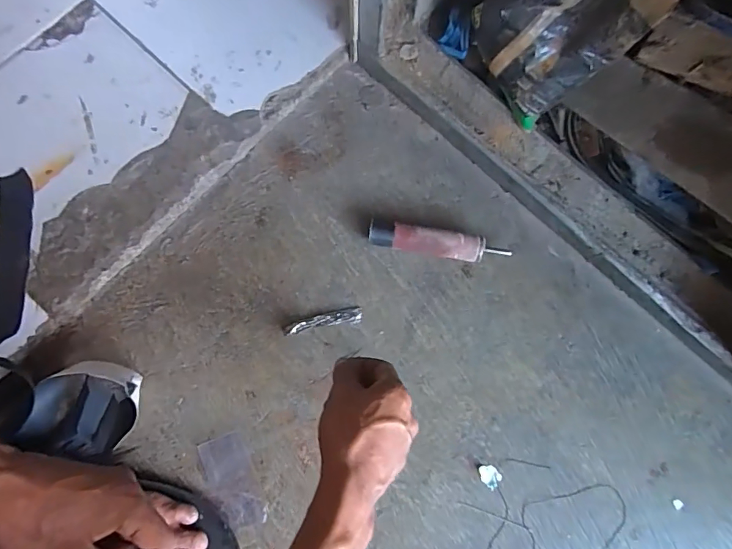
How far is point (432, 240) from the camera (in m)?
0.511
